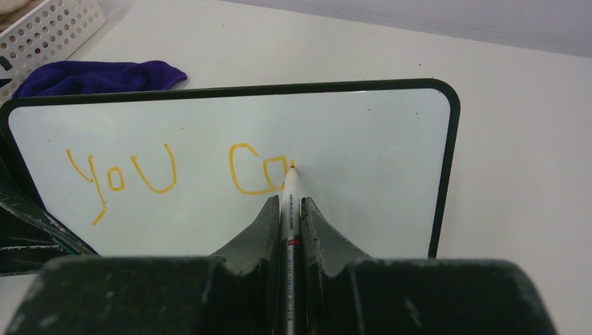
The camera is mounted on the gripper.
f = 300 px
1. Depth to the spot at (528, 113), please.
The spot at (528, 113) sits about 40.9 centimetres away.
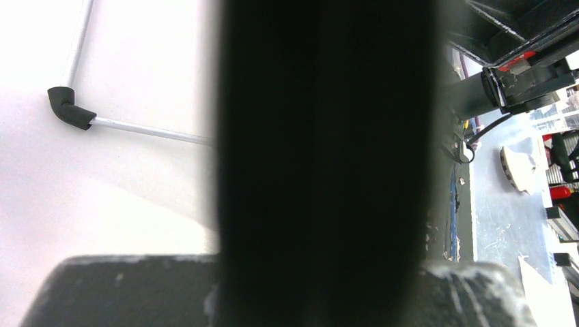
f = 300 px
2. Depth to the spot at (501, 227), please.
The spot at (501, 227) sits about 49.0 centimetres away.
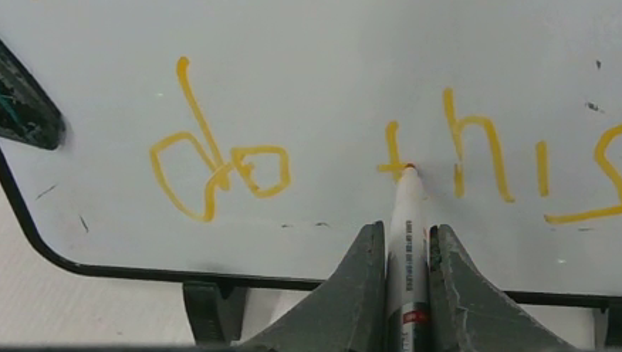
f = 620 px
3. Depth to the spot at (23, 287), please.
The spot at (23, 287) sits about 29.3 centimetres away.
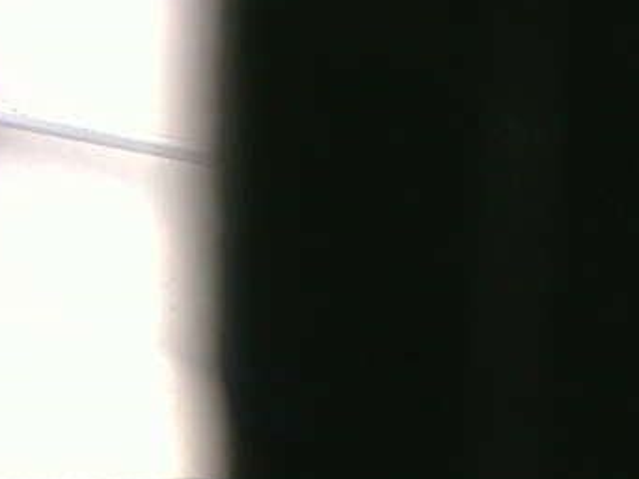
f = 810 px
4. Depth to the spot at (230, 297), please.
The spot at (230, 297) sits about 20.1 centimetres away.
